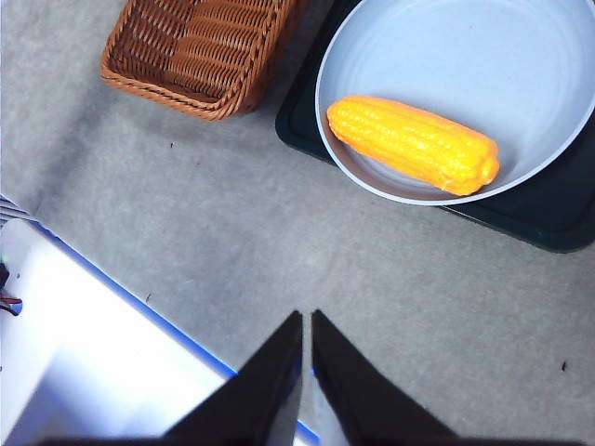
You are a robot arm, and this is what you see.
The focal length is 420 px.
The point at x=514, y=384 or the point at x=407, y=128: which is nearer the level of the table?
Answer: The point at x=514, y=384.
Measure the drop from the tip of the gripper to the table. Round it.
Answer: About 20 cm.
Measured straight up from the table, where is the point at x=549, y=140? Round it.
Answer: About 2 cm.
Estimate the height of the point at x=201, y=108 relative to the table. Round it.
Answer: About 6 cm.
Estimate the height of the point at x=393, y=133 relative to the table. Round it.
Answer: About 5 cm.
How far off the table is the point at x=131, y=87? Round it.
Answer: About 6 cm.
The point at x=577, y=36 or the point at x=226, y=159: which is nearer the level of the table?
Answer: The point at x=226, y=159.
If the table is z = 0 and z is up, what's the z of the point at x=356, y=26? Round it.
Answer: About 3 cm.
